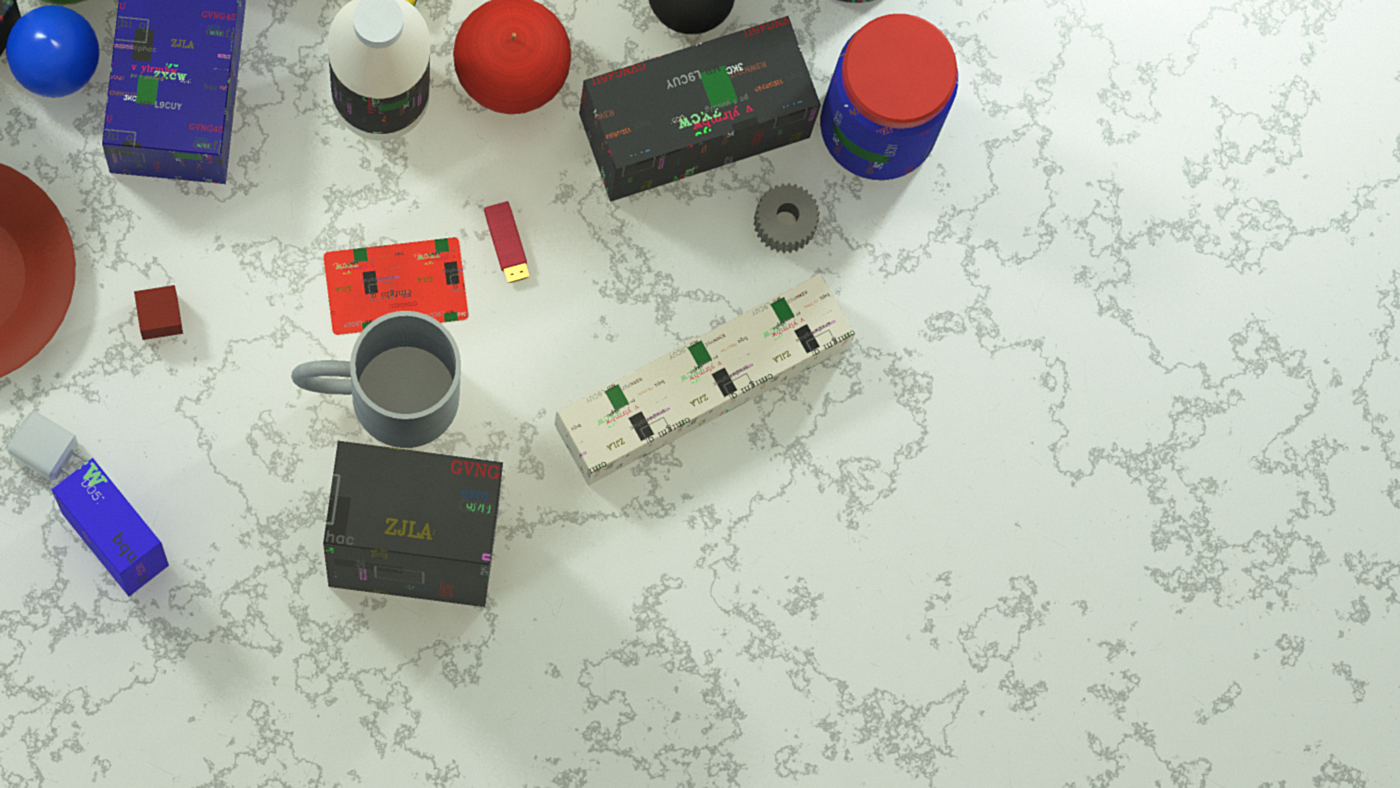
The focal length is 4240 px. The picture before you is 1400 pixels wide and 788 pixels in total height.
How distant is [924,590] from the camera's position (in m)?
2.646

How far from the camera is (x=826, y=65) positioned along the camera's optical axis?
2.714m

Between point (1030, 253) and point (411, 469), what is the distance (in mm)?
455

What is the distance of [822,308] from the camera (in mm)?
2638

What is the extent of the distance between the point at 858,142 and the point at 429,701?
436 millimetres

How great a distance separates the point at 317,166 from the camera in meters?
2.678

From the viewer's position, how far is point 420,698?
261.1cm

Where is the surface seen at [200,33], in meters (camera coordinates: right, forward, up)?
(-0.309, 2.619, 0.223)

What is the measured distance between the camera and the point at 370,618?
261.9 centimetres

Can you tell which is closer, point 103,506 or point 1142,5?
point 103,506

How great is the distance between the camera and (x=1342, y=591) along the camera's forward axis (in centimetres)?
266.3

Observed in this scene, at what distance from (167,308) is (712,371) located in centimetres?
34.0

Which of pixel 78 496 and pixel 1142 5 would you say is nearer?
pixel 78 496

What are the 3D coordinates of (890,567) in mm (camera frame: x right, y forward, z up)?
(119, 2647, -108)

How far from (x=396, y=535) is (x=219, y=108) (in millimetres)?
315

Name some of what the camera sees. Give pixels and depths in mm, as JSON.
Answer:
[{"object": "box", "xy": [411, 523], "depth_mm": 2477}, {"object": "jar", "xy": [889, 96], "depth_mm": 2577}]

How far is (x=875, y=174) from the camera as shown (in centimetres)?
268.0
